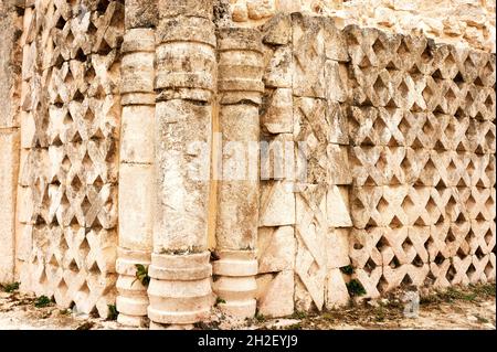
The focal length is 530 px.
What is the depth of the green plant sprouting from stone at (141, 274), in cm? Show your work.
Endpoints: (144, 264), (144, 286)
Actual span: about 17.3 cm
Span in the image = 286 - 264 = 22 px
Depth = focal length * actual span / span in the image = 530 * 17.3 / 22 = 416.8 cm
